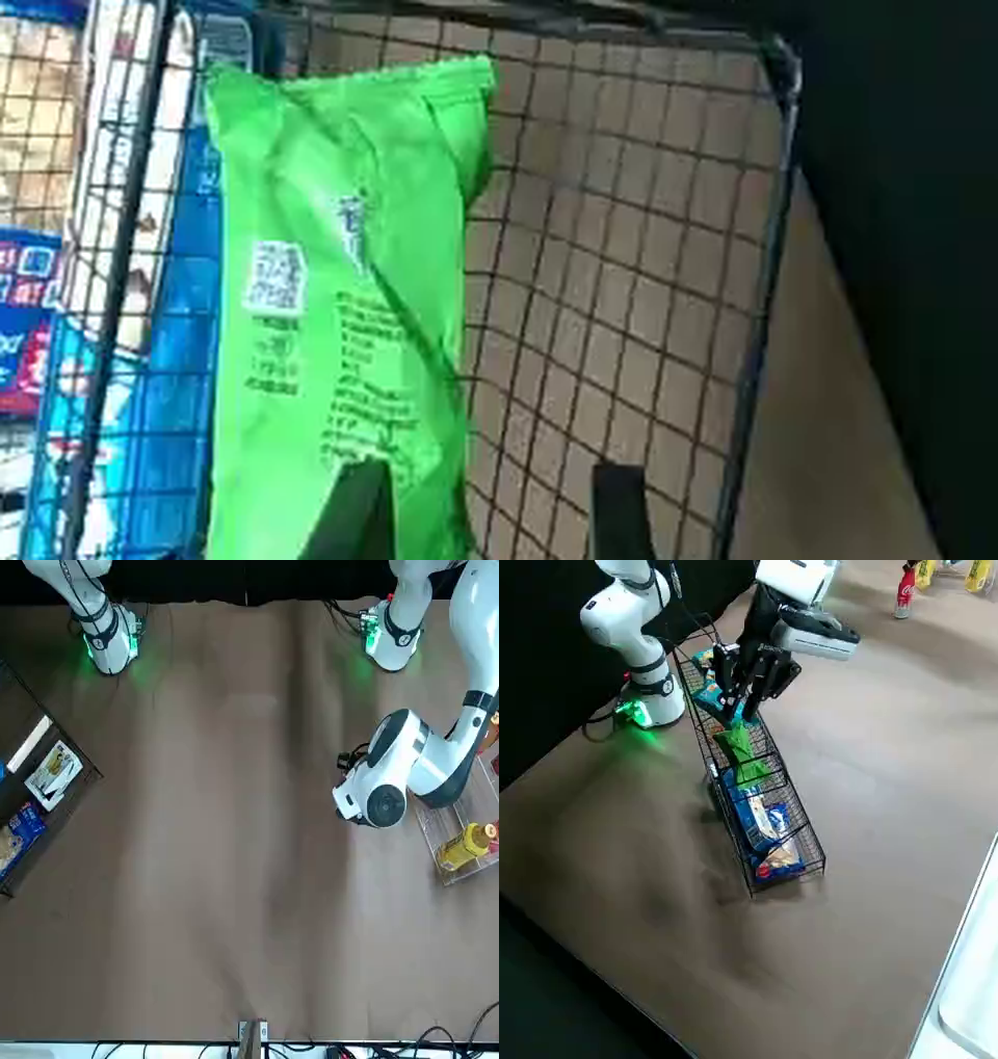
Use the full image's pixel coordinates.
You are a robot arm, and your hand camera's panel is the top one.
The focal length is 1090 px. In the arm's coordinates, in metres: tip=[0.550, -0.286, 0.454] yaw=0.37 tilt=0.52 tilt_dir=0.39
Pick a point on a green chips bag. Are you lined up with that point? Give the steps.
Green chips bag: at (346, 322)
Spot straight below the gripper: (438, 460)
Gap right in the picture ≈ -0.012 m
Gap up in the picture ≈ 0.022 m
Picture right, in the arm's axes = (cos(yaw), sin(yaw)) = (cos(0.37), sin(0.37)) = (0.932, 0.362)
Picture up, in the arm's axes = (-sin(yaw), cos(yaw)) = (-0.362, 0.932)
Move = gap right × picture right + gap up × picture up = -0.012 × (0.932, 0.362) + 0.022 × (-0.362, 0.932) = (-0.019, 0.016) m
Target = tip + move = (0.550, -0.286) + (-0.019, 0.016) = (0.531, -0.270) m
Length of the move = √((-0.019)² + 0.016²) = 0.025 m
Lined up (within 0.02 m)? 0.025 ≥ 0.02, so no
